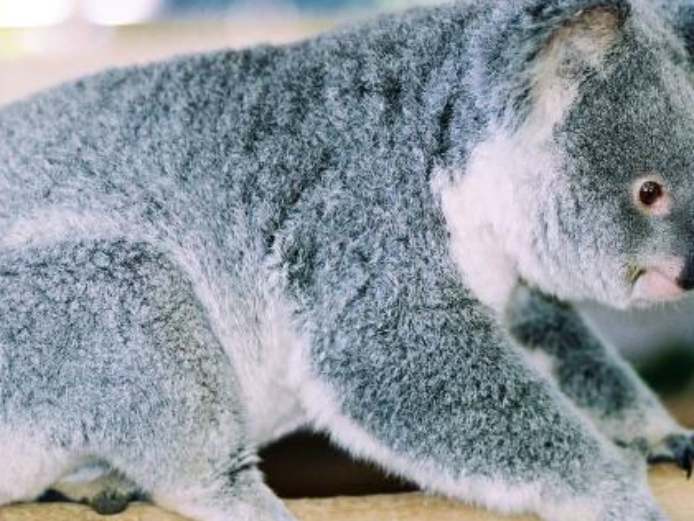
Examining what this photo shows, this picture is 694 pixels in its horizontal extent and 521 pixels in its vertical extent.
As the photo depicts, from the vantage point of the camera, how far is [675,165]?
7.71ft

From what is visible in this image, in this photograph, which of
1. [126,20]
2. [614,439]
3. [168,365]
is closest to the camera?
[168,365]

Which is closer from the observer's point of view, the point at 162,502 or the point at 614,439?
the point at 162,502

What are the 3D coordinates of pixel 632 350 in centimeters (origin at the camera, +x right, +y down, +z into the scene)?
(161, 51, 637)

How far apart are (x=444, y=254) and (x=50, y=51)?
4102mm

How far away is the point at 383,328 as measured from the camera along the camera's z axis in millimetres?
2390

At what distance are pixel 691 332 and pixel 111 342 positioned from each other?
4462mm

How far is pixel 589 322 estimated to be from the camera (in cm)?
297

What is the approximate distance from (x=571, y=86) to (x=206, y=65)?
0.87 m

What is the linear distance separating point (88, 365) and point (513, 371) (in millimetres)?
877

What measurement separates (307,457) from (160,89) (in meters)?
2.62

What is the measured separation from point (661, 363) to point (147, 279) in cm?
349

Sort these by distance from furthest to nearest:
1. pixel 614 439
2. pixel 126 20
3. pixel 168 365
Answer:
pixel 126 20, pixel 614 439, pixel 168 365

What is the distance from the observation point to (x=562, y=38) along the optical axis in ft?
7.70

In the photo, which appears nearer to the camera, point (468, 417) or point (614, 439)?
point (468, 417)

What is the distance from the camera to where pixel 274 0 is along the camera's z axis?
20.4 feet

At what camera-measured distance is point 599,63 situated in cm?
239

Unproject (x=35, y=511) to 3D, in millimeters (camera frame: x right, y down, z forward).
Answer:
(-651, 525, 2379)

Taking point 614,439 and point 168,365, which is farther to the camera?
point 614,439

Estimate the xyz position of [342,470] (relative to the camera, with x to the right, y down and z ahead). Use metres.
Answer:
(-0.02, 0.90, 4.87)

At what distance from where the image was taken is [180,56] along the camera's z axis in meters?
2.79

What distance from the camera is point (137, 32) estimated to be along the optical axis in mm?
6013

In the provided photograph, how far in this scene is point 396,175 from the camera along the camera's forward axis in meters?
2.49
